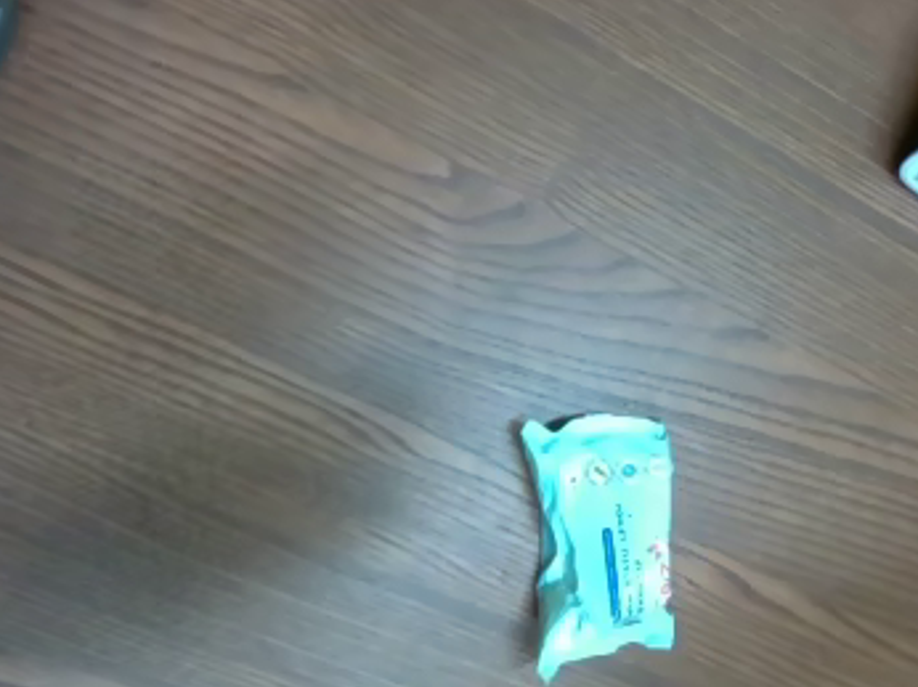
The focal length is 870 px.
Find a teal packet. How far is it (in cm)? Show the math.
Position in the image: (600, 462)
Edges: (594, 415), (610, 650)
Size in pixels = √((610 − 594)² + (650 − 415)²) = 236 px
Real size ≈ 11.6 cm
Distance = focal length × real size / size in pixels = 870 × 11.6 / 236 = 42.8 cm
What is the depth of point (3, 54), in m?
0.356
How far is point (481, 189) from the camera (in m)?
0.420
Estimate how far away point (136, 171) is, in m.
0.378
